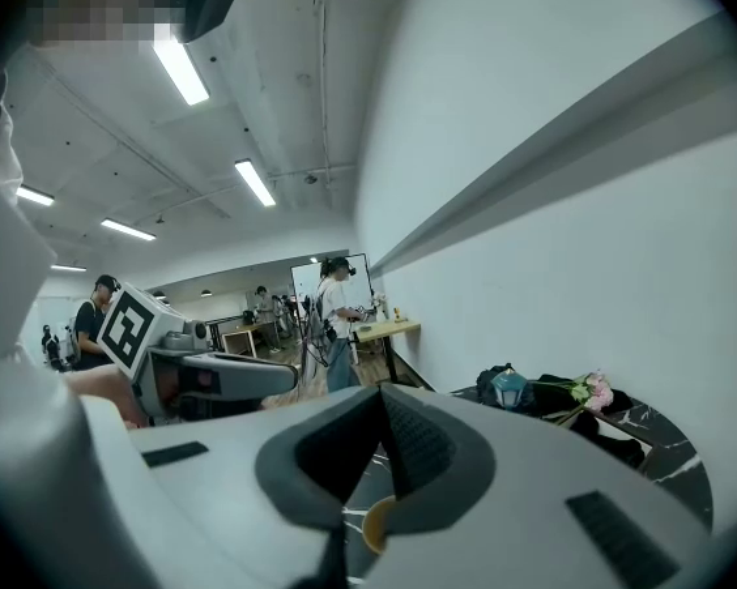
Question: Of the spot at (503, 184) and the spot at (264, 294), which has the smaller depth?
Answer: The spot at (503, 184).

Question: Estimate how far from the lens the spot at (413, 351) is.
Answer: Around 7.0 feet.

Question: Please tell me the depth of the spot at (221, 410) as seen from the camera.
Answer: Around 0.5 feet.

